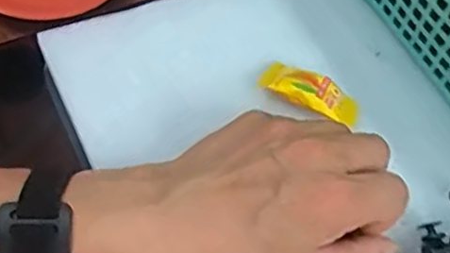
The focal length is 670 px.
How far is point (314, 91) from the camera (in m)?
0.400
